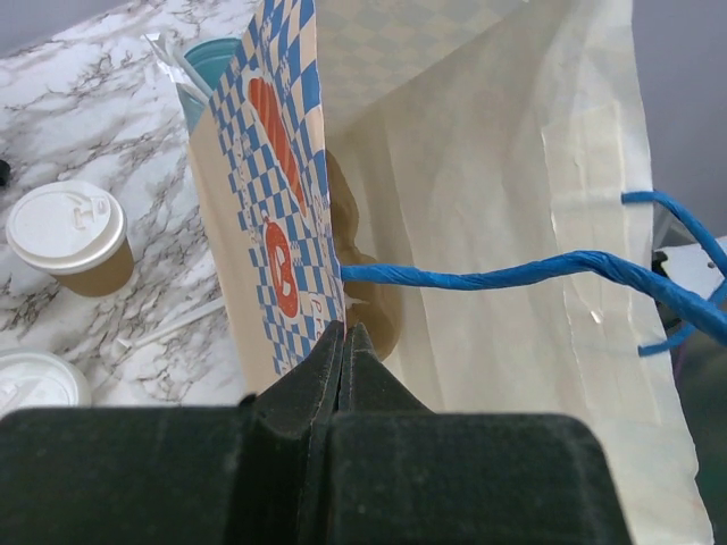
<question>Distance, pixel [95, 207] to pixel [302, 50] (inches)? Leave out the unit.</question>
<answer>13.2</answer>
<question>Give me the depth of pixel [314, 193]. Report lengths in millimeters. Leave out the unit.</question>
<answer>134</answer>
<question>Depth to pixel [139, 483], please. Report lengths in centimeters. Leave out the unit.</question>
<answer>3.1</answer>
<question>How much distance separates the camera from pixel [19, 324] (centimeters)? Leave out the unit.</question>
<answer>42.3</answer>
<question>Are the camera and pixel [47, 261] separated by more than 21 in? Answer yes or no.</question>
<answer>No.</answer>
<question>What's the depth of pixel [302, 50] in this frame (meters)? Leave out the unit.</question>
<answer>0.123</answer>
